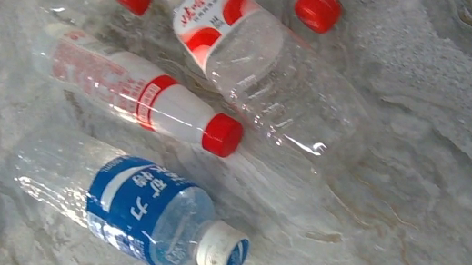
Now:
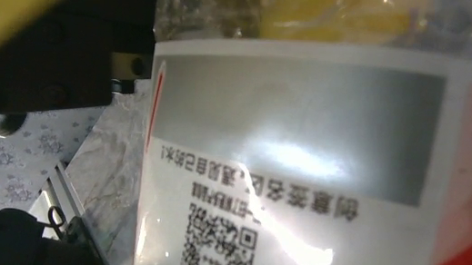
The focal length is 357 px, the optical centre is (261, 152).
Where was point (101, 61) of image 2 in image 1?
out of view
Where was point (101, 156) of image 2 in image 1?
out of view
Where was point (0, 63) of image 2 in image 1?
out of view
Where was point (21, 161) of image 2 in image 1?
out of view
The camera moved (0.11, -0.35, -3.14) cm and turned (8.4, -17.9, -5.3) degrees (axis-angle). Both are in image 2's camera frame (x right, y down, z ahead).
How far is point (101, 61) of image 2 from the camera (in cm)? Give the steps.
In image 1: out of view, so can't triangulate
Depth by eye ~ 10.1 cm
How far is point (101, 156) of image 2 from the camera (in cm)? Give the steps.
In image 1: out of view, so can't triangulate
Depth by eye ~ 61.4 cm
